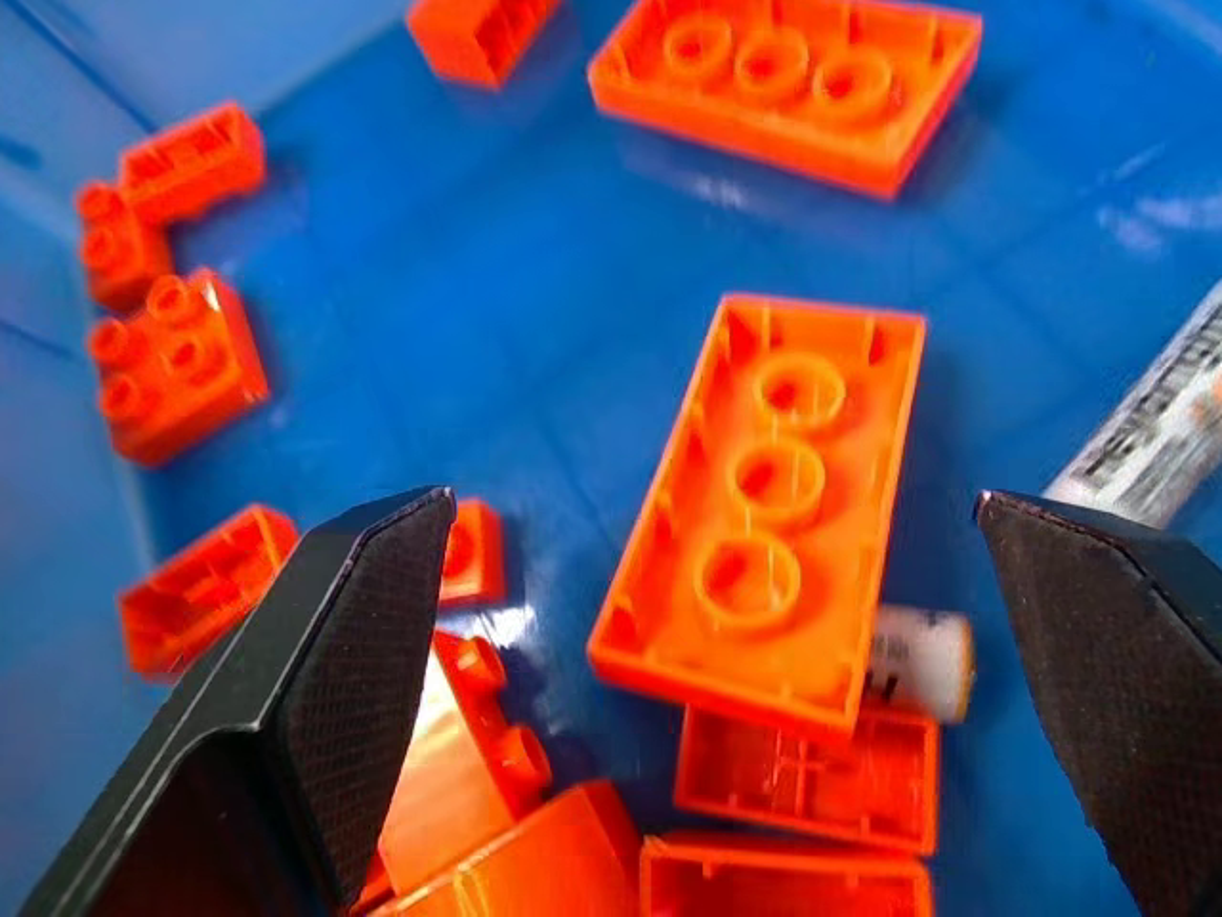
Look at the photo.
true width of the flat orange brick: 3.3 centimetres
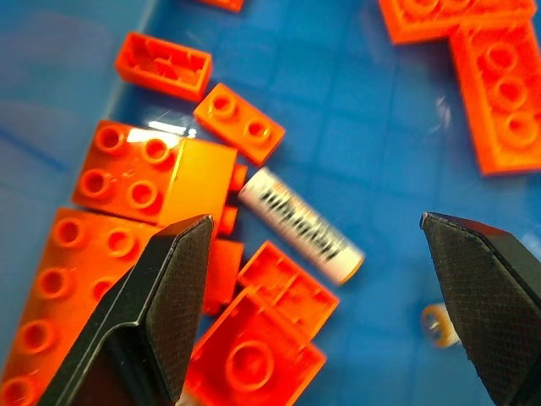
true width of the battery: 1.5 centimetres
